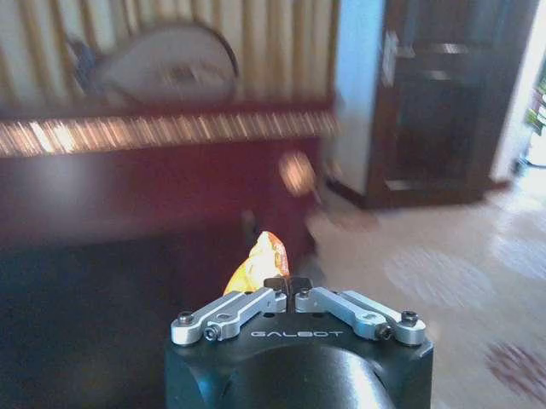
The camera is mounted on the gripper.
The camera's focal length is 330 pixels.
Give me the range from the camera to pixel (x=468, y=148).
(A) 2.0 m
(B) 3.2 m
(A)
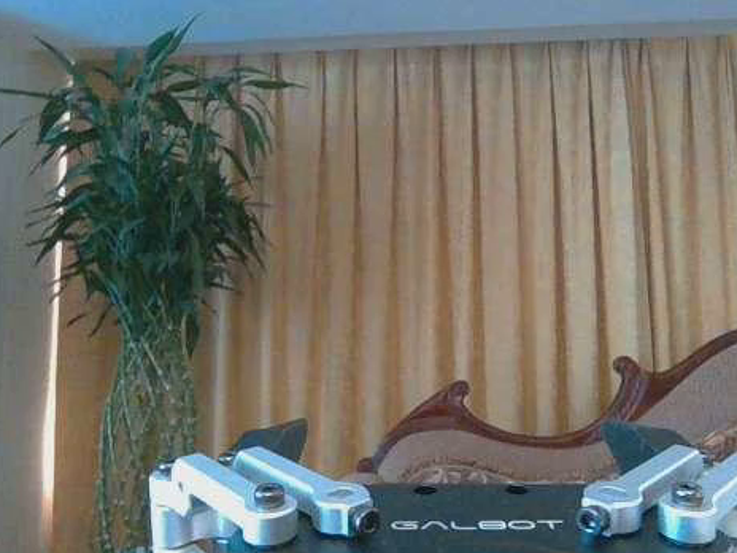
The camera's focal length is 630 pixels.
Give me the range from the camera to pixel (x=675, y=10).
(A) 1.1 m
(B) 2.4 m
(B)
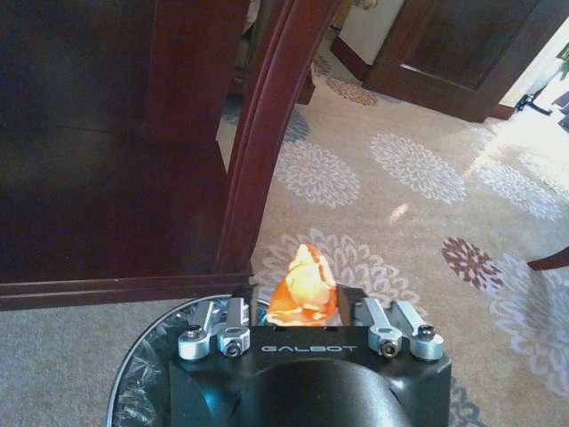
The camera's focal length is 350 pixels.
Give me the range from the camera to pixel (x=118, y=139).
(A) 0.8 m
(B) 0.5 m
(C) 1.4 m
(A)
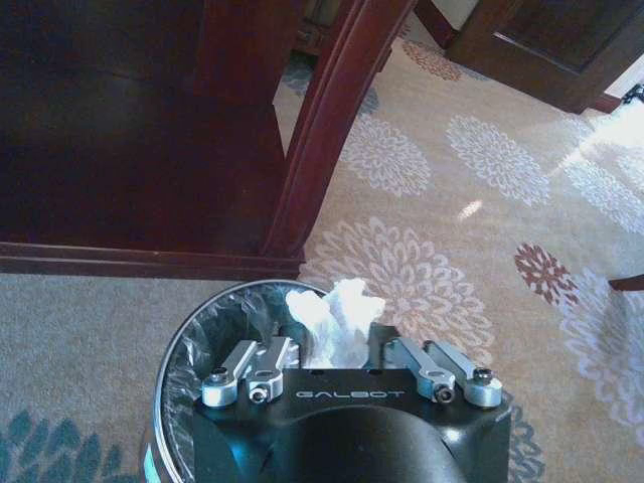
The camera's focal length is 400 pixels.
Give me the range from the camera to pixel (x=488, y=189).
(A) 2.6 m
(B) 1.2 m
(B)
